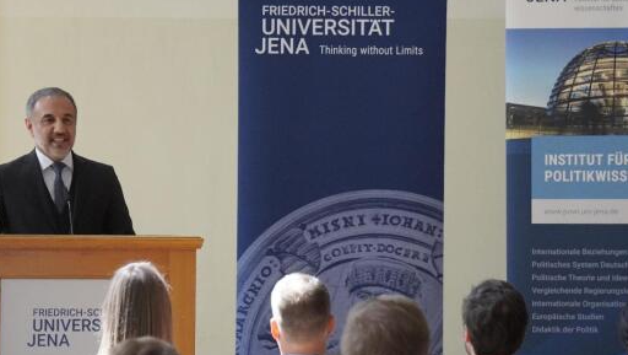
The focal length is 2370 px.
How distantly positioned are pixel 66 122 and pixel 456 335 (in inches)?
197

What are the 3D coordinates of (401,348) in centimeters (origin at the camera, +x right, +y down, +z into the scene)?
(20, 40, 551)

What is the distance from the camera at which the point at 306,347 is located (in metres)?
6.94

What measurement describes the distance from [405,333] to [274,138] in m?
4.58

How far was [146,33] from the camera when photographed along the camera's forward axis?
14398mm

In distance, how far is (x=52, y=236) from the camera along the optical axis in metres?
8.02

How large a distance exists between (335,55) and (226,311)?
4.50 meters

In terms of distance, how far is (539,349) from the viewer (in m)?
10.5

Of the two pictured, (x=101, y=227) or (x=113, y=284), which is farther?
(x=101, y=227)

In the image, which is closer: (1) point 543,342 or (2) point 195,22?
(1) point 543,342

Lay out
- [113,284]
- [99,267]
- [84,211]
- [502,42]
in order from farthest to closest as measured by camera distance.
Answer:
1. [502,42]
2. [84,211]
3. [99,267]
4. [113,284]

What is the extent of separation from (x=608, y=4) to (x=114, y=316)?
14.1 feet

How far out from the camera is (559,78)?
10432mm

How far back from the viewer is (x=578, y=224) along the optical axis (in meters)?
10.4

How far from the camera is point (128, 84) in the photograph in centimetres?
1442

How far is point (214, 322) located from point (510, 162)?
426 centimetres

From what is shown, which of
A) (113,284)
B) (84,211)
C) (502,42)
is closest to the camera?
(113,284)

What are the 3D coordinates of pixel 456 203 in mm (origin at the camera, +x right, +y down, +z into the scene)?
(856, 154, 14252)

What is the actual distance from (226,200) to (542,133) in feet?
14.0

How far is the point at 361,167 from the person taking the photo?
10.1m

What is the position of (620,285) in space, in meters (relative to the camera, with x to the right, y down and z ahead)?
(1.33, 0.47, 10.36)

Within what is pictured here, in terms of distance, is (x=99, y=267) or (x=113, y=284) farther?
(x=99, y=267)

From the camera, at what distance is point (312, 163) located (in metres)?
10.1
